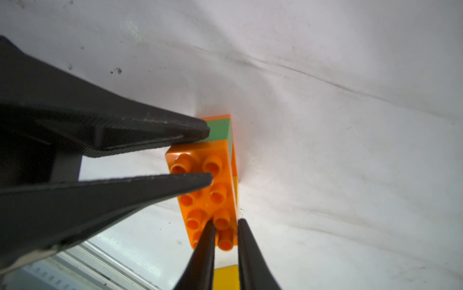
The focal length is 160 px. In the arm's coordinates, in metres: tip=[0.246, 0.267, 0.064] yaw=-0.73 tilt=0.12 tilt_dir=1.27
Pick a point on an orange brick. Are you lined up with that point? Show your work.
Orange brick: at (221, 193)
Going straight down, the gripper lands at: (227, 231)
Offset right in the picture ~ -0.003 m
Offset up in the picture ~ 0.028 m
Picture right, in the arm's axes = (cos(yaw), sin(yaw)) = (cos(-0.73), sin(-0.73)) = (0.745, -0.667)
Picture up, in the arm's axes = (-sin(yaw), cos(yaw)) = (0.667, 0.745)
Move = offset right * picture right + offset up * picture up = -0.003 * (0.745, -0.667) + 0.028 * (0.667, 0.745) = (0.016, 0.023) m
New position = tip + move = (0.246, 0.267) + (0.016, 0.023) = (0.262, 0.290) m
Distance to move = sqrt(0.016**2 + 0.023**2) = 0.028 m
Lined up (within 0.02 m)? 0.028 >= 0.02, so no
